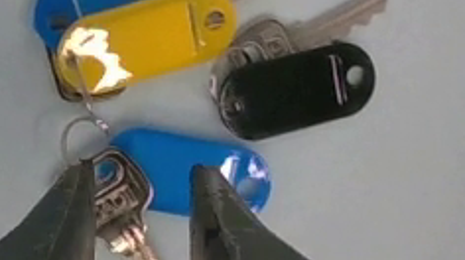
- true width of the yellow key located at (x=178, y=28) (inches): 0.8
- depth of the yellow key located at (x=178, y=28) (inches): 8.2
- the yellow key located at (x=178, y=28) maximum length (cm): 5.1
